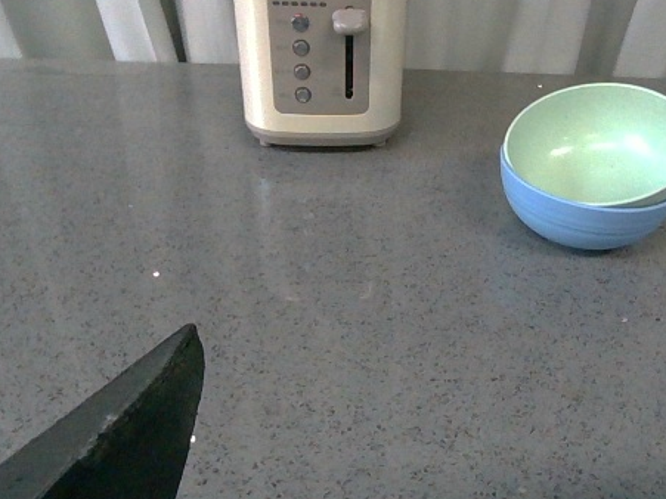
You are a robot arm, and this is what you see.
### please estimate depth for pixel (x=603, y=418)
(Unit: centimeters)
Looking through the camera, pixel (x=603, y=418) is about 30.4 centimetres away.

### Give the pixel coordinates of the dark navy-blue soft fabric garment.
I can't find the dark navy-blue soft fabric garment in this picture.

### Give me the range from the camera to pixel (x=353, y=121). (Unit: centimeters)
The camera is separated from pixel (x=353, y=121) by 53.1 centimetres.

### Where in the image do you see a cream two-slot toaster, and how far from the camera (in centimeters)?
(x=318, y=33), 48.3 centimetres

